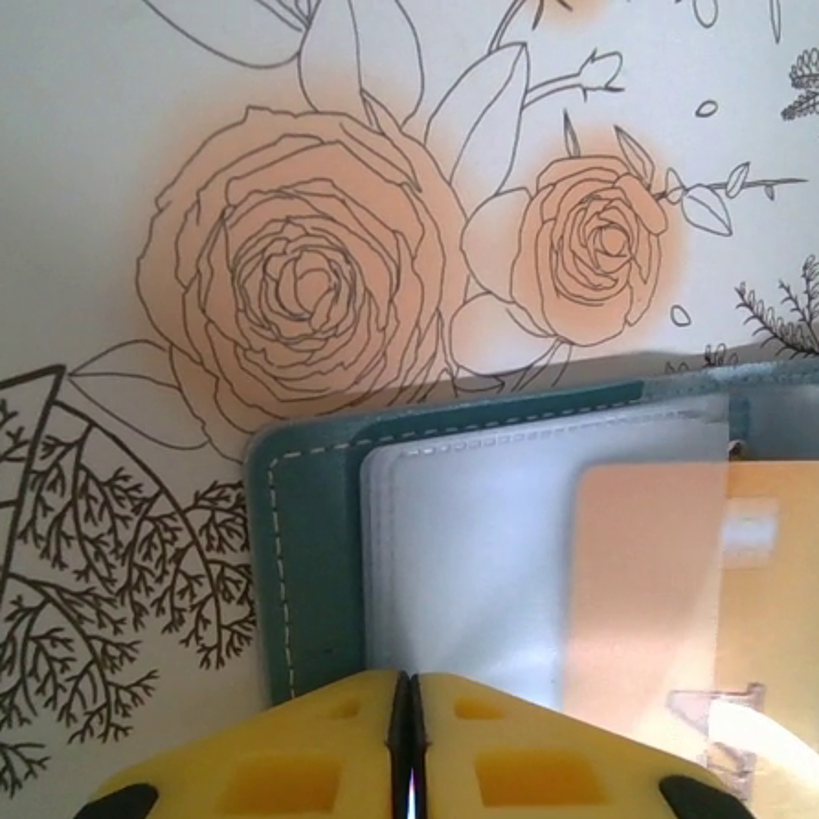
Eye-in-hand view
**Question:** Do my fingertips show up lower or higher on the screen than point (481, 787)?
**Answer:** higher

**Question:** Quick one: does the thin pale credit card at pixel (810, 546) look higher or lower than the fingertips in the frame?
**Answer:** higher

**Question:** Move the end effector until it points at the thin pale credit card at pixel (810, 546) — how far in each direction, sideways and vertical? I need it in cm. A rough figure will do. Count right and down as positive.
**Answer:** (+6, -1)

